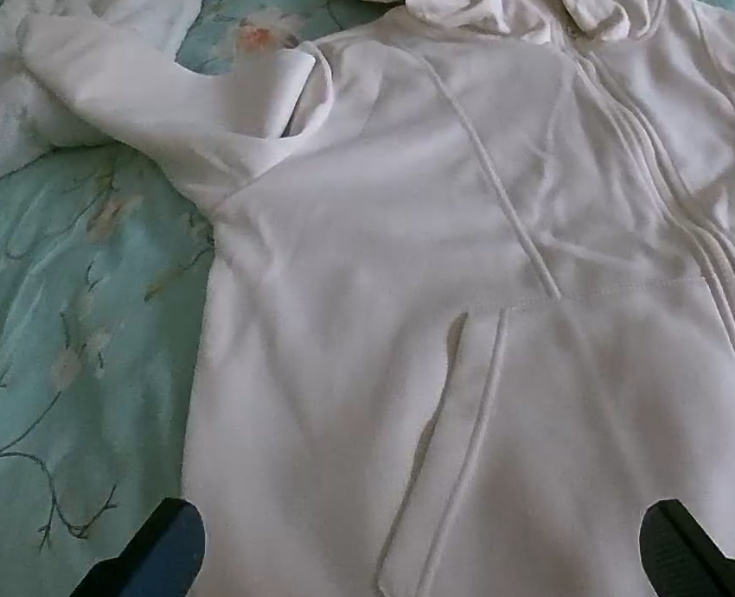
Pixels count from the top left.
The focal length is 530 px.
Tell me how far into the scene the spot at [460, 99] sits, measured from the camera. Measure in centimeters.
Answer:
35.5
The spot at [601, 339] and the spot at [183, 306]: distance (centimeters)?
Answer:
22.7
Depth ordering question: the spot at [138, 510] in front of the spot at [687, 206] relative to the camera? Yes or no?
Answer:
yes
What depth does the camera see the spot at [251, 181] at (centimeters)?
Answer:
34.7
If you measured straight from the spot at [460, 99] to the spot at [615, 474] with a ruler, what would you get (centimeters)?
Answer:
27.4
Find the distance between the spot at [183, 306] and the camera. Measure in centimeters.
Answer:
30.1
